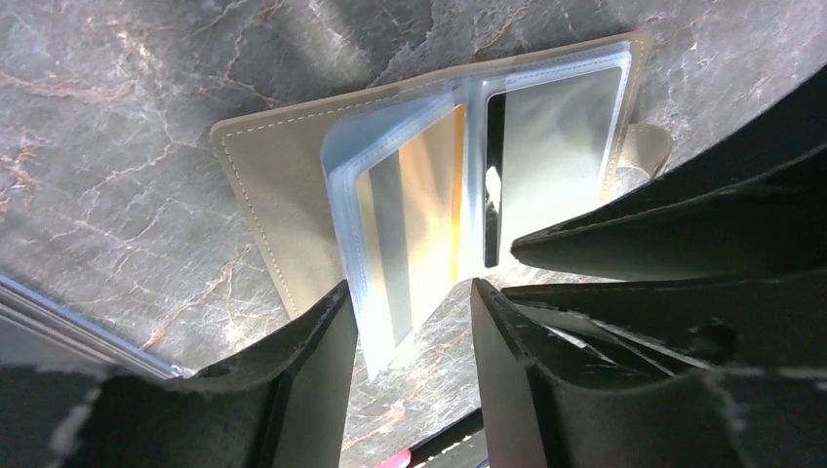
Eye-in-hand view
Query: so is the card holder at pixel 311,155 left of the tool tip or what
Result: Yes.
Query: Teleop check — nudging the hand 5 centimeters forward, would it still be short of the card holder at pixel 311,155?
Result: No.
